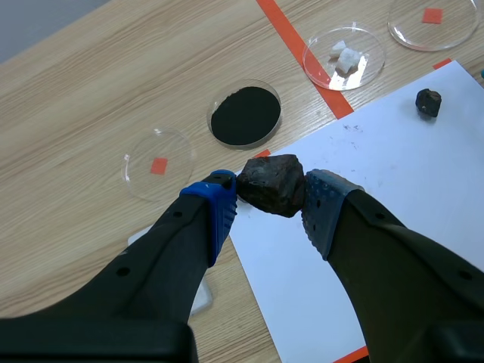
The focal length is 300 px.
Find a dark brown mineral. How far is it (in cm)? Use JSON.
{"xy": [271, 181], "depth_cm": 13.5}
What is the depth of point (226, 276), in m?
0.296
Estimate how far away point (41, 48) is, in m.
0.492
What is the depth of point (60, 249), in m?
0.353
